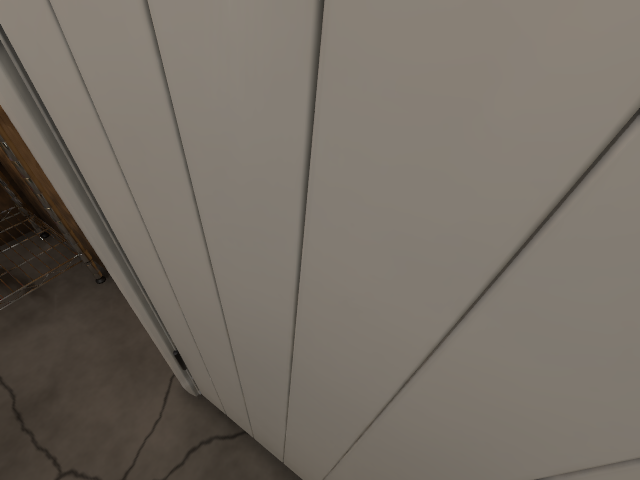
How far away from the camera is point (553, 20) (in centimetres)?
7.6

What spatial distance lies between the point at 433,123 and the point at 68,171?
39.1cm

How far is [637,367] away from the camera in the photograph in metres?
0.116

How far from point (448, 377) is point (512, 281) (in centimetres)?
9.1

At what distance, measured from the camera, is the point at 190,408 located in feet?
2.789

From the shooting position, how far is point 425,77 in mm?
99

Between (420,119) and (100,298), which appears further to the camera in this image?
(100,298)

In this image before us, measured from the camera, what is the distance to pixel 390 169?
0.409 feet

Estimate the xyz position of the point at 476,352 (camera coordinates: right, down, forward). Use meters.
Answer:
(0.082, 0.059, 0.159)

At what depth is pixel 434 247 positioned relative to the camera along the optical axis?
0.444ft

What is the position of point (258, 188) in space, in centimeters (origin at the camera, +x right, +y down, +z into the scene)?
(-3.6, -3.0, 17.9)

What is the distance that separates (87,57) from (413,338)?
0.273 m

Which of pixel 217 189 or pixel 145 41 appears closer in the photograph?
pixel 145 41

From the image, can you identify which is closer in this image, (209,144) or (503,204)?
(503,204)

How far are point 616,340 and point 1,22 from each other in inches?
16.89

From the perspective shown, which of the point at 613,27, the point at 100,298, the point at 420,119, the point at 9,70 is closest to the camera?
the point at 613,27

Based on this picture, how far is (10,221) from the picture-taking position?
1.152 metres

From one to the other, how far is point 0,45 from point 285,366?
0.384 metres

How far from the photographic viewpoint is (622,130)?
0.273 feet

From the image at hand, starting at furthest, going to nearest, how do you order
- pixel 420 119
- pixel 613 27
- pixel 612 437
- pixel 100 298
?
pixel 100 298
pixel 612 437
pixel 420 119
pixel 613 27

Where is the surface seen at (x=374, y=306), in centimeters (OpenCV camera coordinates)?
(3.3, 4.0, 18.4)

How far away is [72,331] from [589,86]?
4.185ft

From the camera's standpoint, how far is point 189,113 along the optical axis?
17.4cm
